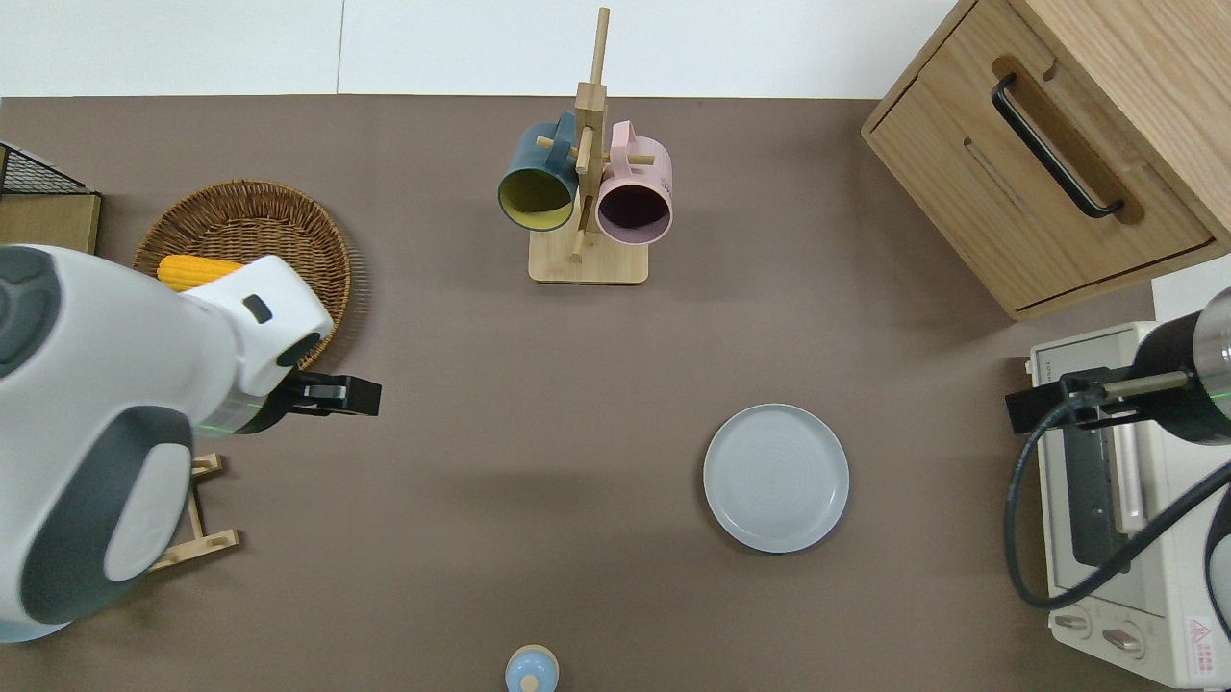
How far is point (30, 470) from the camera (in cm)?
28.7
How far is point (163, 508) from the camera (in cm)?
34.1
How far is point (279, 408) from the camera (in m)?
0.478
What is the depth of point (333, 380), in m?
0.551
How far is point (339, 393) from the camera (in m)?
0.513
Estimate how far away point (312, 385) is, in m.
0.517
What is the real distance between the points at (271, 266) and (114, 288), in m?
0.130
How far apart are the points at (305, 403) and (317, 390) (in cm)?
1.3
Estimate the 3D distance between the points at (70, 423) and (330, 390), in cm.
22.0
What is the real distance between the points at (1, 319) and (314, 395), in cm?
24.9
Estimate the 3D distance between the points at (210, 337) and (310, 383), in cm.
13.7
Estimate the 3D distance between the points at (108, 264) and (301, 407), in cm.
22.7
